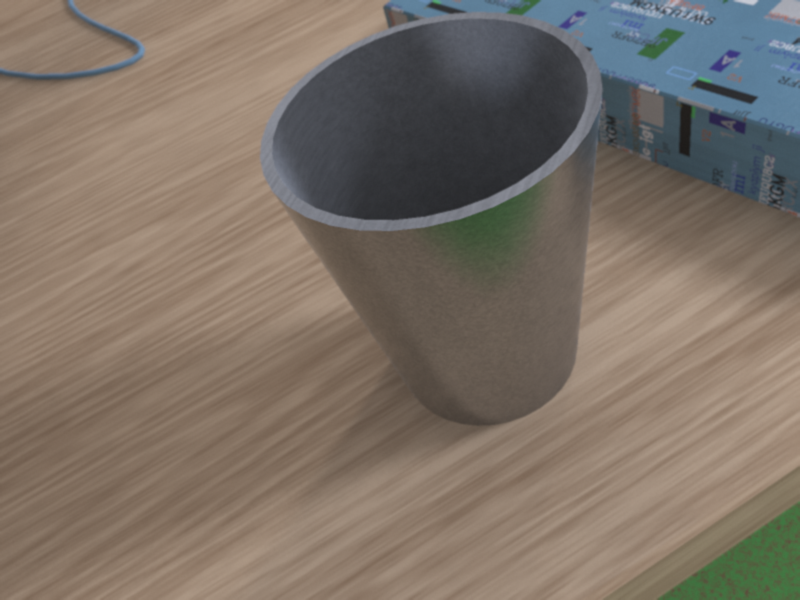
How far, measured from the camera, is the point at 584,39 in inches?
11.31

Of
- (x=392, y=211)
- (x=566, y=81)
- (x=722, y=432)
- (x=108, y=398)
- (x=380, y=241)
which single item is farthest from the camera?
(x=108, y=398)

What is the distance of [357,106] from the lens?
0.209 meters

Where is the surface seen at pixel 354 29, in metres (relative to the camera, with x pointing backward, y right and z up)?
(-0.400, -0.024, 0.141)

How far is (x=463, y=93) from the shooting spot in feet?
0.697

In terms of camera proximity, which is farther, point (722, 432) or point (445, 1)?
point (445, 1)

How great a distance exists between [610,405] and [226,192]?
19.3cm

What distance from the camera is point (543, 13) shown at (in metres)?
0.306

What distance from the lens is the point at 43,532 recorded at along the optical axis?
0.791 ft

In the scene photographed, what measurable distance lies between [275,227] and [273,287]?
3.4cm

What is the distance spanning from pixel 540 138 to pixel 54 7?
44.1 centimetres

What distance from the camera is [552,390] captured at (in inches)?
8.80

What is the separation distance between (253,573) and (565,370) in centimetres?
10.6

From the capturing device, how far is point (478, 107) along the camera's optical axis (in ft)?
0.702

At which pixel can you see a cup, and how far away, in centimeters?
(437, 150), 22.5 centimeters

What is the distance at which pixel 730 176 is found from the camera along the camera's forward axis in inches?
10.17

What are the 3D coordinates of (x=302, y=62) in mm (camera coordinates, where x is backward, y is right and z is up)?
(-391, -50, 121)

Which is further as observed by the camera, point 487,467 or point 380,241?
point 487,467
